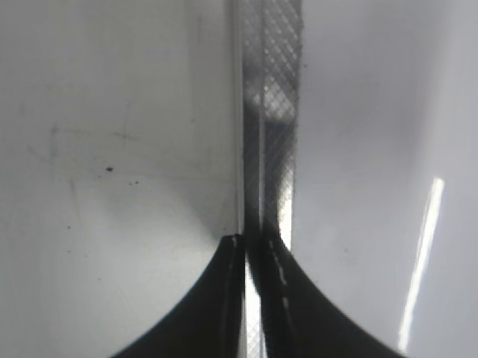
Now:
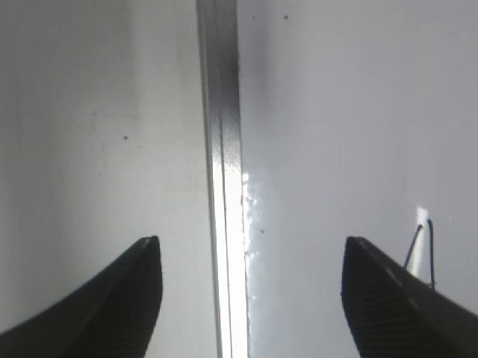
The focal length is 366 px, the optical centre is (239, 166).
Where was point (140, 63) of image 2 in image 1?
[126, 36]
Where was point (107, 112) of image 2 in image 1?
[70, 123]
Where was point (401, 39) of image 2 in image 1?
out of view
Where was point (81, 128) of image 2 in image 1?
[25, 149]
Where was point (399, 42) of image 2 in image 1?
out of view
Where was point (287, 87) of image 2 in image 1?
[384, 81]
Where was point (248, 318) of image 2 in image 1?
out of view
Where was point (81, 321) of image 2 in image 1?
on the gripper
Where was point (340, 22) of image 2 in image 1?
out of view
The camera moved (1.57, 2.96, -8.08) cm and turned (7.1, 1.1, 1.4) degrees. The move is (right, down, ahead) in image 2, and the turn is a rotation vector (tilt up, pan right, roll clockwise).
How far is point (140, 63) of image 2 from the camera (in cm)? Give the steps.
Match in image 1: (126, 36)
Lens distortion: small
Without the rotation = (126, 36) rotated by (-7.1, -1.1, -1.4) degrees = (120, 87)
Shift in y = 87 - 63 = 24 px
Pixels from centre = 87 - 166 = -79 px
Depth = (focal length * move down - pixels from centre * move ahead) / shift = (366 * 2.96 - (-79) * (-8.08)) / 24 = (1083.36 - 638.32) / 24 = 445.04 / 24 = 18.5 cm
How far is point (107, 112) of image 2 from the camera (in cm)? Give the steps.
Match in image 1: (70, 123)
Lens distortion: small
Without the rotation = (70, 123) rotated by (-7.1, -1.1, -1.4) degrees = (62, 173)
Shift in y = 173 - 112 = 61 px
Pixels from centre = 173 - 166 = 7 px
Depth = (focal length * move down - pixels from centre * move ahead) / shift = (366 * 2.96 - 7 * (-8.08)) / 61 = (1083.36 - (-56.56)) / 61 = 1139.92 / 61 = 18.7 cm
